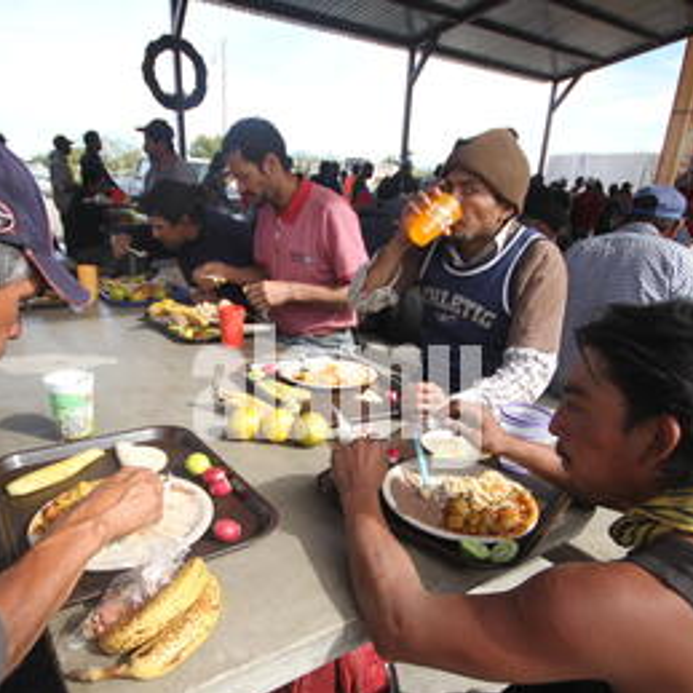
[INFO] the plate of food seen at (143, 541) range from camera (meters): 0.938
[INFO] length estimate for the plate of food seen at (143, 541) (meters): 0.266
